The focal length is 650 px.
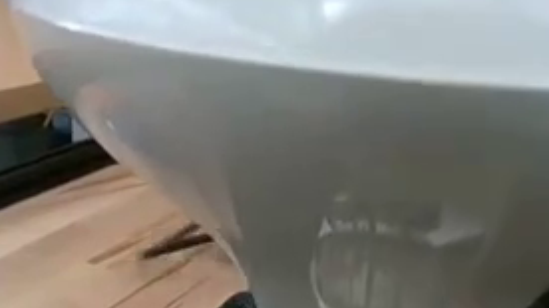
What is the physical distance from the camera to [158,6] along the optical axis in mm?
58

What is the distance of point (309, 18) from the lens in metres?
0.05

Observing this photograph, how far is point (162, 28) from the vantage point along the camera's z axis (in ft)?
0.19

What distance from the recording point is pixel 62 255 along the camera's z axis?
0.36 metres

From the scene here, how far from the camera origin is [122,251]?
0.37 m

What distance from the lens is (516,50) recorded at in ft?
0.16

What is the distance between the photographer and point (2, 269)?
0.35 m

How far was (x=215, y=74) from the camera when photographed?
5.5 cm

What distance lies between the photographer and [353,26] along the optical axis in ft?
0.17
